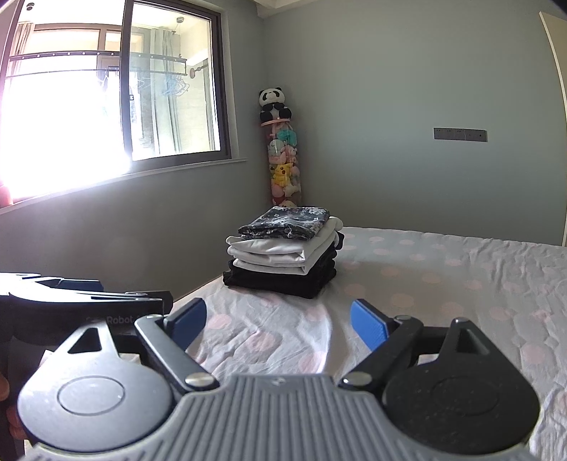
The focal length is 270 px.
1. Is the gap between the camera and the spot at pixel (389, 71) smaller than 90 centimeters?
Nope
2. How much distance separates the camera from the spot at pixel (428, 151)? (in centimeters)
169.2 centimeters
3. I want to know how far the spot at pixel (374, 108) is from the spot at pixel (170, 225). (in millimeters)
1671 millimeters
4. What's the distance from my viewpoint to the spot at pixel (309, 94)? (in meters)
2.052 meters
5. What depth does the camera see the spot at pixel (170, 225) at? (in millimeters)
1534 millimeters
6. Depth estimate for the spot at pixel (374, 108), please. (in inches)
71.7 inches
